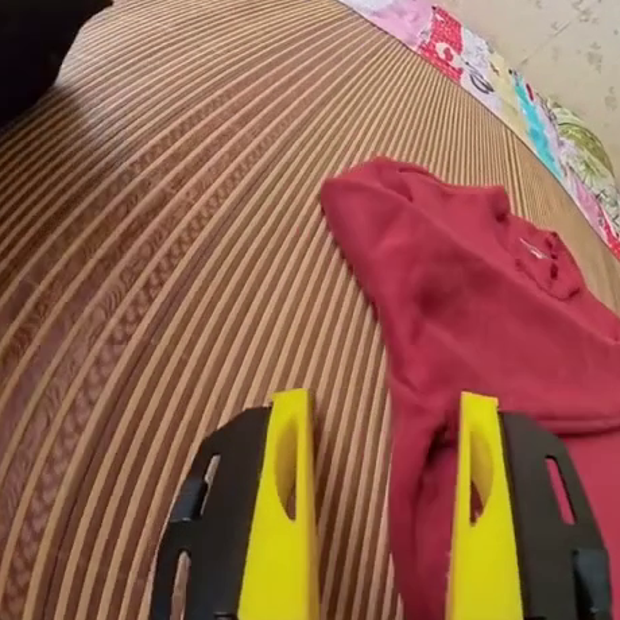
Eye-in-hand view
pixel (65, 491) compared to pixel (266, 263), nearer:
Pixel (65, 491)
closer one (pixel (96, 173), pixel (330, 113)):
Pixel (96, 173)
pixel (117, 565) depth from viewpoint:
12.9cm
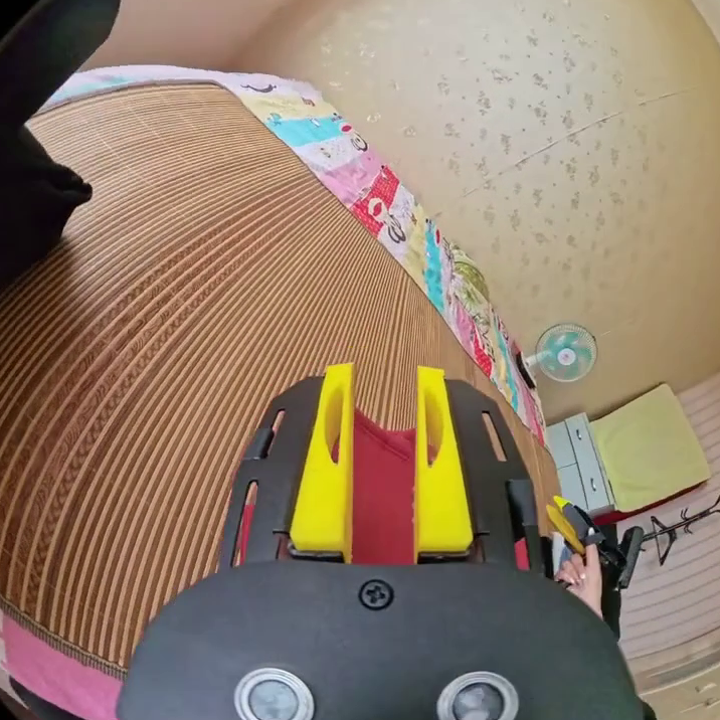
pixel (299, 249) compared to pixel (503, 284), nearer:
Pixel (299, 249)
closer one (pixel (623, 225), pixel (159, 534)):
Pixel (159, 534)
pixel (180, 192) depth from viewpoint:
33.8cm
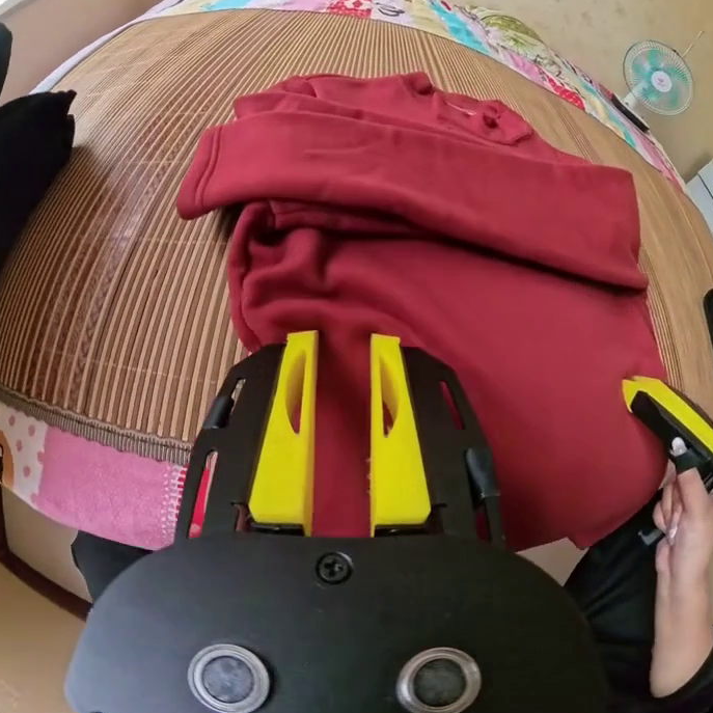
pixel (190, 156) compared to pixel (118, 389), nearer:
Pixel (118, 389)
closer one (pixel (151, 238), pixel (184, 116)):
Pixel (151, 238)
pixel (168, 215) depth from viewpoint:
20.9cm
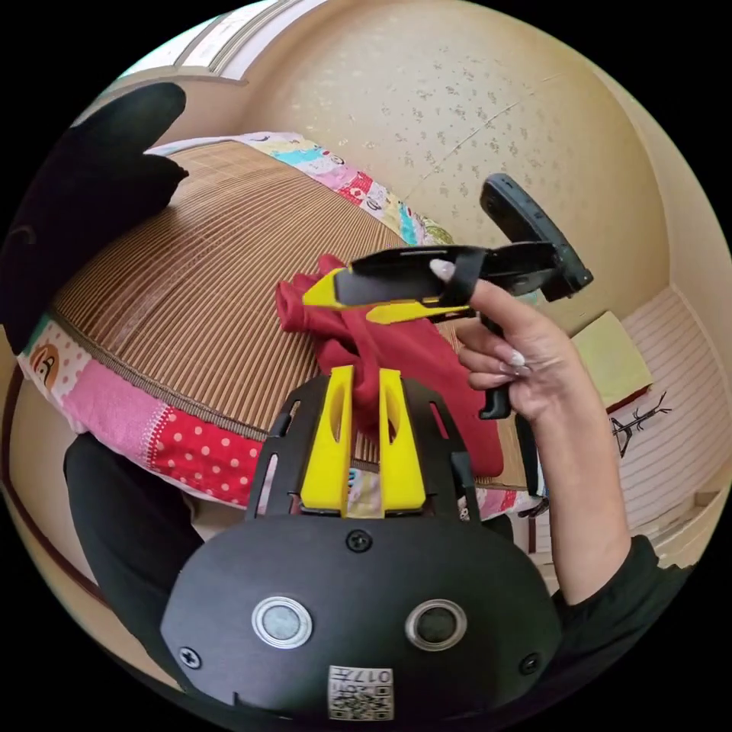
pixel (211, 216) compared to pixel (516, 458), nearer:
Pixel (211, 216)
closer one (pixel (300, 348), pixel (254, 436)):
Pixel (254, 436)
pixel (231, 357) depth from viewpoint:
23.6cm
